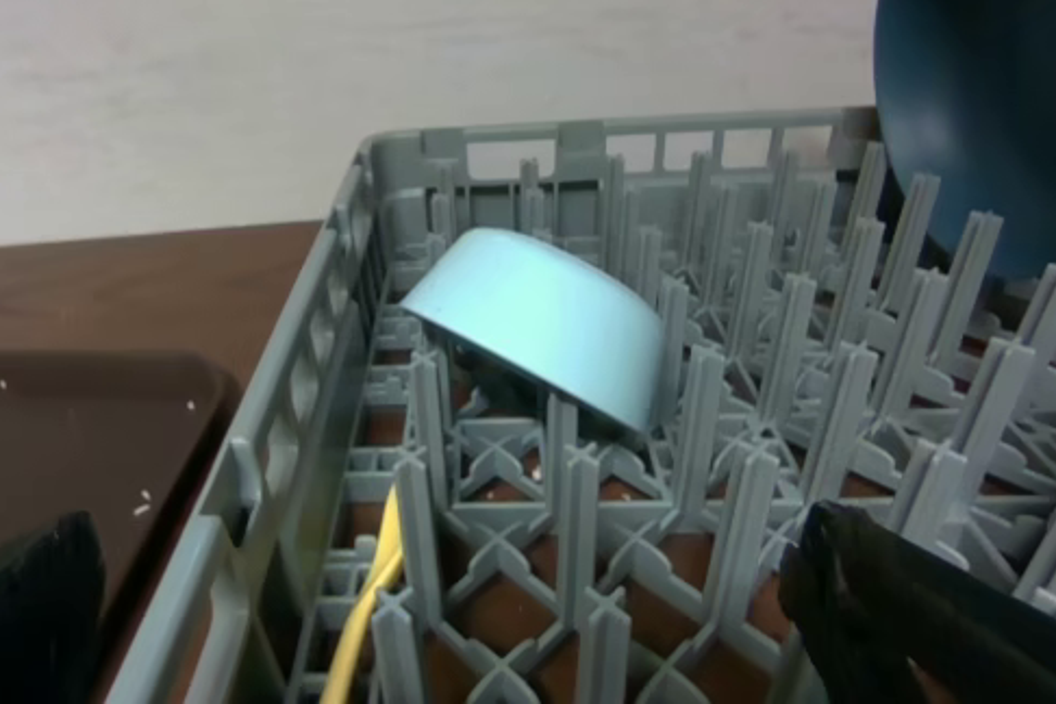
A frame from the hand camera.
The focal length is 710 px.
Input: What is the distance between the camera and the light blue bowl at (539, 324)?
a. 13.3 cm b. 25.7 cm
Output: b
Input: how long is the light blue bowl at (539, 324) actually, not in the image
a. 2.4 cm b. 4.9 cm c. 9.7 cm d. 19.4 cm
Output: c
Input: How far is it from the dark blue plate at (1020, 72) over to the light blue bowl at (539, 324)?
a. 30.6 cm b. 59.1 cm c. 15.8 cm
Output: a
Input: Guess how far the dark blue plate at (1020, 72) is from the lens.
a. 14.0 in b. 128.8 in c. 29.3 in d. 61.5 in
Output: a
